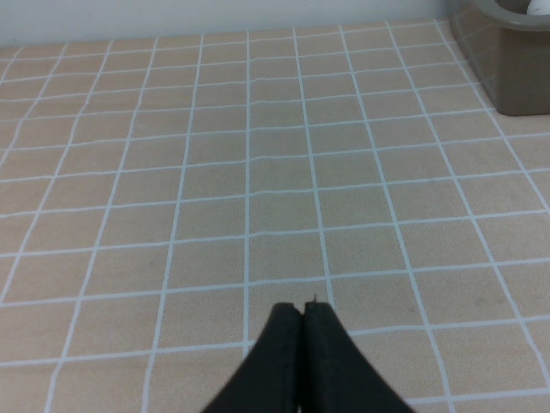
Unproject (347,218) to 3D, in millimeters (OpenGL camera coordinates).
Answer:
(45, -7, -320)

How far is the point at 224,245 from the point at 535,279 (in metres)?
0.18

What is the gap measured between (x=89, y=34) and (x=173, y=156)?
260 millimetres

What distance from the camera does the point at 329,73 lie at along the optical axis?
1.470 feet

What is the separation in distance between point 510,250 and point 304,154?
0.15 metres

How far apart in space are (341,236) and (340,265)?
0.86 inches

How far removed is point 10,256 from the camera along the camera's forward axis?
0.31m

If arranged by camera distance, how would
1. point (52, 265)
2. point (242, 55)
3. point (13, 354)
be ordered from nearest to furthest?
point (13, 354) → point (52, 265) → point (242, 55)

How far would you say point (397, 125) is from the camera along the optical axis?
38.7 centimetres

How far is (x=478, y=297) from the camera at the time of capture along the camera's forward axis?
273 mm

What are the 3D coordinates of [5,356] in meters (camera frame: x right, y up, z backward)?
(-0.135, -0.075, -0.265)

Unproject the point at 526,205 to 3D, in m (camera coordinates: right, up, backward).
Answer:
(0.157, 0.001, -0.320)

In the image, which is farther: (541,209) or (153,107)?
(153,107)

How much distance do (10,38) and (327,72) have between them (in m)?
0.34

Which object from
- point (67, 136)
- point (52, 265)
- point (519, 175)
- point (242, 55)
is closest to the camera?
point (52, 265)

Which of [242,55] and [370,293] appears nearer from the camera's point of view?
[370,293]

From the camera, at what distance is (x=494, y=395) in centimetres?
23.4

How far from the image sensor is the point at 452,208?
12.66 inches

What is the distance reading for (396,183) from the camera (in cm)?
34.1

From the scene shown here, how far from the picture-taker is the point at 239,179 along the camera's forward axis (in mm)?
351

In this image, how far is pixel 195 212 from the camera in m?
0.33

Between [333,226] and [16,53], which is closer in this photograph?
[333,226]

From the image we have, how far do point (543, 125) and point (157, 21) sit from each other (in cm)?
38.3
